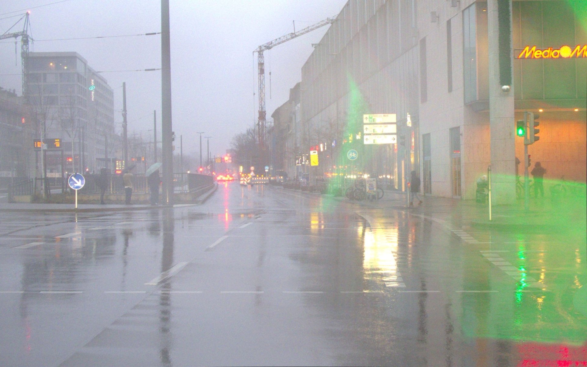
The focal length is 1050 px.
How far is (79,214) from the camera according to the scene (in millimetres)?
38862

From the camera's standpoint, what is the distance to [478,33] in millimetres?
49197

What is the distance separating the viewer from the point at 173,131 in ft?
148

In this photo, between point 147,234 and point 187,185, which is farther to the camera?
point 187,185

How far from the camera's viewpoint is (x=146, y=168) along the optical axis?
39353 mm

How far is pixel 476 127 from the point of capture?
165ft

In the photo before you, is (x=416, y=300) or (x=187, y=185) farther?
(x=416, y=300)

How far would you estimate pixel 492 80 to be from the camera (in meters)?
47.8

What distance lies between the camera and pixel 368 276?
2217 inches

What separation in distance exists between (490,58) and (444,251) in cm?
1045

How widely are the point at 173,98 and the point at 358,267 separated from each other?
16237mm

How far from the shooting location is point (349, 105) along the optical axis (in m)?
56.4

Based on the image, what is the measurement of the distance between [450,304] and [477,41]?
1384 cm

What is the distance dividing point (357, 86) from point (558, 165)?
38.6 ft

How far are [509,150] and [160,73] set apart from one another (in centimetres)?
1543

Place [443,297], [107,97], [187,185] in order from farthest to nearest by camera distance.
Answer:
[443,297] > [187,185] > [107,97]

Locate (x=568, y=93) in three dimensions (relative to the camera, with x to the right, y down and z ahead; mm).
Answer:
(12639, -3919, 47813)

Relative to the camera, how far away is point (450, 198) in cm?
5598

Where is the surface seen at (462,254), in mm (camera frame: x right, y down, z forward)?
(9034, 3950, 55466)

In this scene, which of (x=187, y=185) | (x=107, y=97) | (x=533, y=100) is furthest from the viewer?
(x=187, y=185)

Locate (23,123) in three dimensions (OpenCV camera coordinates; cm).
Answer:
(-982, -206, 3833)

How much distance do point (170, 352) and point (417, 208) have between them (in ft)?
158

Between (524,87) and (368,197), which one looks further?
(368,197)
